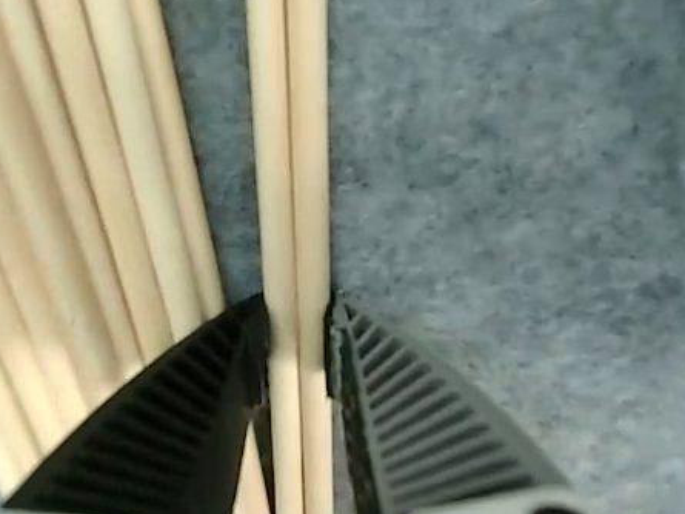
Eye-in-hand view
The distance between the lens and the spot at pixel 368,123 is 10.6 cm.
From the viewpoint of this photo, the spot at pixel 86,363 is 12.1 cm away.
In camera coordinates, the spot at pixel 179,59 has a depth of 9.9 cm.
Of the spot at pixel 514,226 and the spot at pixel 94,463, the one farther from the camera is the spot at pixel 514,226.
